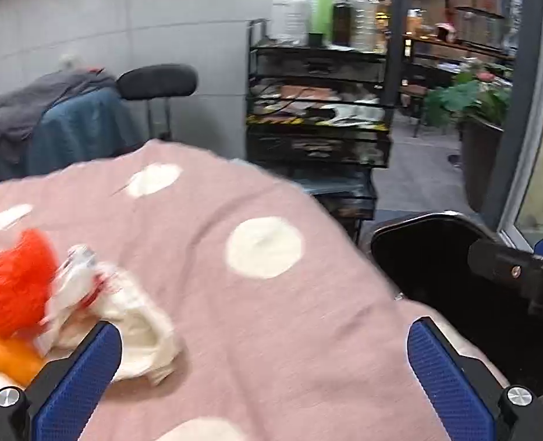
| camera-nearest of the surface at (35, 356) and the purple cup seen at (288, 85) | No purple cup visible |
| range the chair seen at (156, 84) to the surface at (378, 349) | 1255 mm |
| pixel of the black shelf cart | (321, 116) |
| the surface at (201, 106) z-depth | 1363 mm |
